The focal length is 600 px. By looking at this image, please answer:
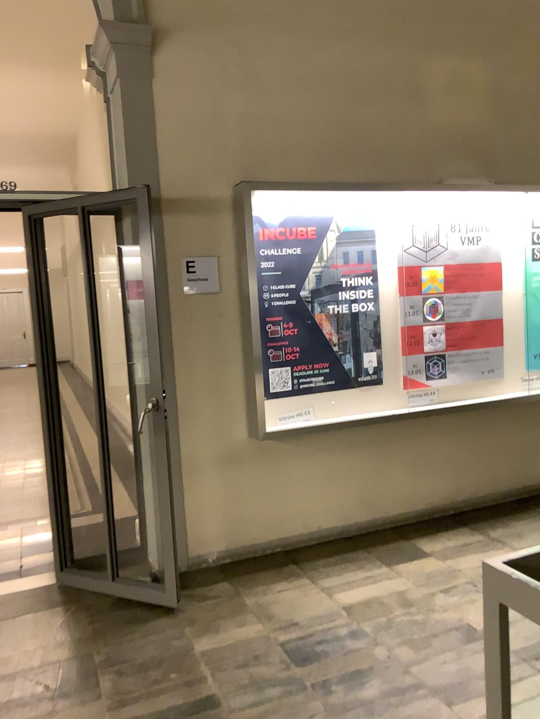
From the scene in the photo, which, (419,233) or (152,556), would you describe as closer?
(152,556)

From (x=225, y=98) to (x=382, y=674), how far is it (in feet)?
9.92

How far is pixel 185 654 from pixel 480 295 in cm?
293

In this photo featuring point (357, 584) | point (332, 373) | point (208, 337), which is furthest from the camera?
point (332, 373)

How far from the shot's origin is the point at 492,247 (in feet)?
13.6

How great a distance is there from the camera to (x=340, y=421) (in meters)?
3.77

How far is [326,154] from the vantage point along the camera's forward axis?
369 cm

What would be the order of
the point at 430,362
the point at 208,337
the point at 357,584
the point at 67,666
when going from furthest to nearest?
the point at 430,362 → the point at 208,337 → the point at 357,584 → the point at 67,666

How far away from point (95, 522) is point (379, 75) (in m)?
3.21

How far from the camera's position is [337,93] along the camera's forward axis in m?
3.69

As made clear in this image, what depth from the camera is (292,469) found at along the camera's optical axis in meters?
3.73

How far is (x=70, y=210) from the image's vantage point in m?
3.14

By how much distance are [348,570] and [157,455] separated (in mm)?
1313

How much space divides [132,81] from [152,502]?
223cm

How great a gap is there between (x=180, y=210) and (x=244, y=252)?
438 mm

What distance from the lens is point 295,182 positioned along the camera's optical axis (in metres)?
3.64

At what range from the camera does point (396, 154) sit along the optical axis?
3.87 m

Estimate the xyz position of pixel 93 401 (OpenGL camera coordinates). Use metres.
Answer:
(-0.98, -0.28, -3.35)

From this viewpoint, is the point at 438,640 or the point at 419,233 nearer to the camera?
the point at 438,640

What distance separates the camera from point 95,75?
11.6 ft

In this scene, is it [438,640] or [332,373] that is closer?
[438,640]

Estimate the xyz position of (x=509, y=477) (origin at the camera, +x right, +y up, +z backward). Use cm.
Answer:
(176, -92, -438)

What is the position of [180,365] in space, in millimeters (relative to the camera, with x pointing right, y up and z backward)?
(-507, -77, -3422)
